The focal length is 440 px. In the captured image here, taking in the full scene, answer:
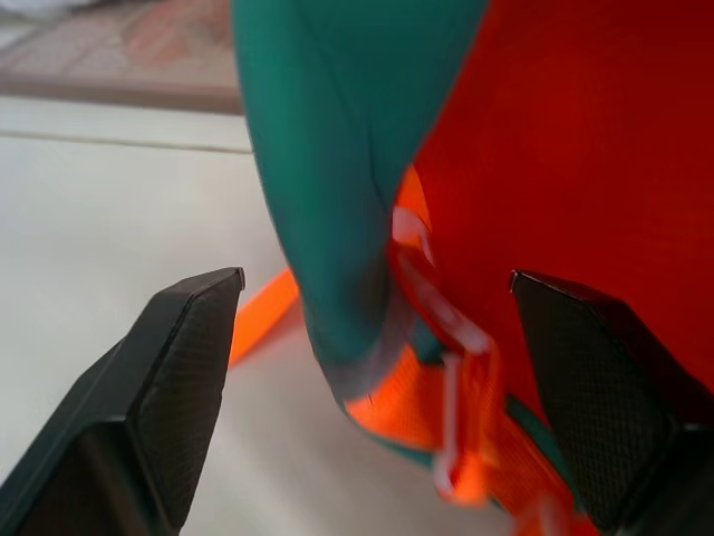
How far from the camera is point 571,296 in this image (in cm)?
7.9

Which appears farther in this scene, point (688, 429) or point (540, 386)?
point (540, 386)

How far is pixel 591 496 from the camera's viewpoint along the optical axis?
70 millimetres

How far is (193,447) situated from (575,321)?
0.07m

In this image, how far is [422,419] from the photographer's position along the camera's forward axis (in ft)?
0.34

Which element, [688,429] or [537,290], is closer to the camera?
[688,429]

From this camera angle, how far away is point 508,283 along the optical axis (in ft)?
0.35

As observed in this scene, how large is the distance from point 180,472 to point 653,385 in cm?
7.0

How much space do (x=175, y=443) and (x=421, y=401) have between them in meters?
0.06

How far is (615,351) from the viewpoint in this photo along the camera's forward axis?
0.217ft

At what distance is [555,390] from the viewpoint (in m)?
0.08

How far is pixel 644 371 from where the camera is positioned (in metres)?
0.06

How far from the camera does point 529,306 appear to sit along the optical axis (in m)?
0.10

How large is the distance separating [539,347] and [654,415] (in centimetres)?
3.3

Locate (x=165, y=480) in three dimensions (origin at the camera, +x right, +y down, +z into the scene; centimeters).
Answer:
(-2.7, 3.1, 6.3)

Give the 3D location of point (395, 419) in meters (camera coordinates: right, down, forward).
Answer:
(0.011, 0.037, 0.107)

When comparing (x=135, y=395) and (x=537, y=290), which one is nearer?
(x=135, y=395)

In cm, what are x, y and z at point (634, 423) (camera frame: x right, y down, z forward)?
(4.0, 2.2, 6.1)

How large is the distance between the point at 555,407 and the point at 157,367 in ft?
0.23

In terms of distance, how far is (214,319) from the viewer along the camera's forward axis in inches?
3.11
